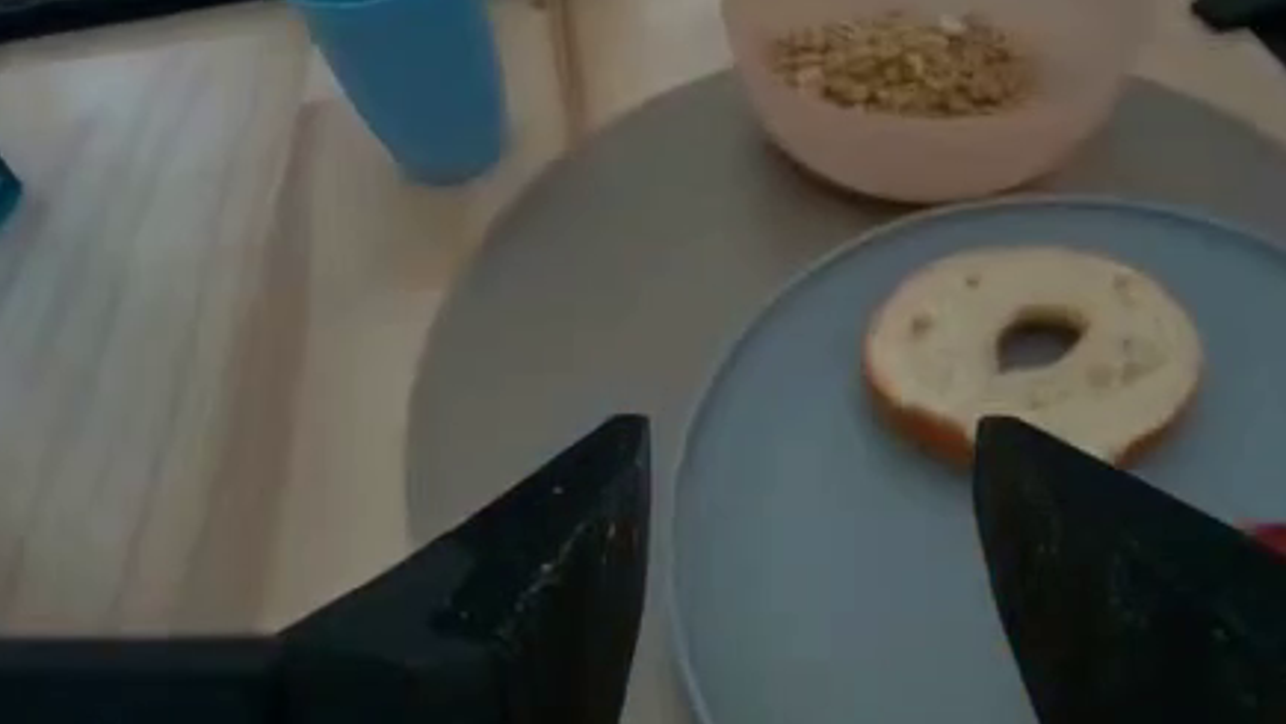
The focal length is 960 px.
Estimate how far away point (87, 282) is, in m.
0.416
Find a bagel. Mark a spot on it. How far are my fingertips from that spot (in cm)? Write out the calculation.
Where the fingertips would meet: at (831, 468), depth ≈ 11.0 cm
Bagel: at (1101, 397), depth ≈ 30.5 cm
Forward = object depth - fingertip depth = 30.5 - 11.0 = 19.5 cm
Right of the fingertips ≈ 10.4 cm
Down from the fingertips ≈ 1.2 cm
Distance = √(forward² + right² + down²) = √(19.5² + 10.4² + 1.2²) = 22.1 cm
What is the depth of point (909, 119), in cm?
34.1
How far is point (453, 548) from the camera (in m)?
0.072
